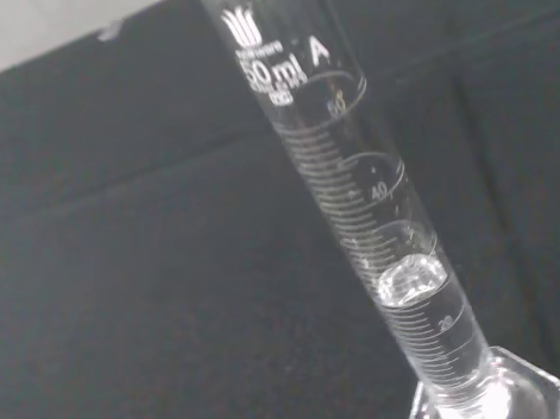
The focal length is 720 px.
[request] Along the viewing direction, how far away is the graduated cylinder at [356, 211]?
[reply] Around 19 cm.
[request] Could you figure out which of pixel [491, 273] and pixel [471, 116] is farther away?
[reply] Pixel [471, 116].
[request] Can you tell how far pixel [411, 114] is from the camera?
[reply] Around 45 cm.
[request] Guess how far pixel [536, 87] is from the lens.
[reply] Around 41 cm.
[request] So how far away from us is pixel [545, 1] in this picture?
[reply] Around 47 cm.
